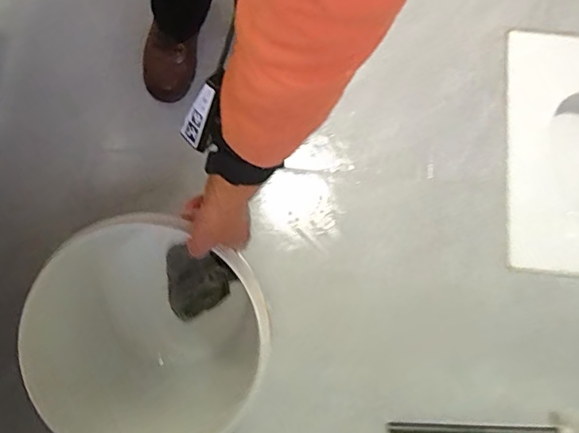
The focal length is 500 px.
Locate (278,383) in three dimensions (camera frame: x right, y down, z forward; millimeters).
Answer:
(-20, 274, 852)

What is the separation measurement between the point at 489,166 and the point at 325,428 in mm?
539

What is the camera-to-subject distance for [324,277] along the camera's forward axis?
2.980 feet

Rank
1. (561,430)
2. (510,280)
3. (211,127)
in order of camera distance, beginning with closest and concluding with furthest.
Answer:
(211,127) → (561,430) → (510,280)

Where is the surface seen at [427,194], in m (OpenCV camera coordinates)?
(0.245, -0.042, 0.935)

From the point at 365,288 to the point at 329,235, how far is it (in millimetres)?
111

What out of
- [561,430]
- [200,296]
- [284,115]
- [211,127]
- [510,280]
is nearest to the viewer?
[284,115]

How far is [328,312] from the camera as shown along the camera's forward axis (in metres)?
0.900

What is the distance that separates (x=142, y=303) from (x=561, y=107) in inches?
33.33

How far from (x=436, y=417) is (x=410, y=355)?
99mm

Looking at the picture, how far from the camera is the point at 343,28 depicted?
0.801 ft

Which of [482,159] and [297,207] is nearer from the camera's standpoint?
[297,207]

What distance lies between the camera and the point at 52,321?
69.0 cm

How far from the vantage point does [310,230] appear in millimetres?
891

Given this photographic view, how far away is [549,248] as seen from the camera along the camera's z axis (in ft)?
3.205

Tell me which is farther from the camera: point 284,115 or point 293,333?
point 293,333

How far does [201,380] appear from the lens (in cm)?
78.3

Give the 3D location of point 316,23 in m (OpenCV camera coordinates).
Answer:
(0.013, -0.093, 0.239)

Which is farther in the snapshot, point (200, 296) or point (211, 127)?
point (200, 296)

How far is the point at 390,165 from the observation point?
93.4 centimetres

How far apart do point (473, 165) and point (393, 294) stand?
0.906 ft

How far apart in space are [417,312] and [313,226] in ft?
0.766

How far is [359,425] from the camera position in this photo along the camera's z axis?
85.6cm
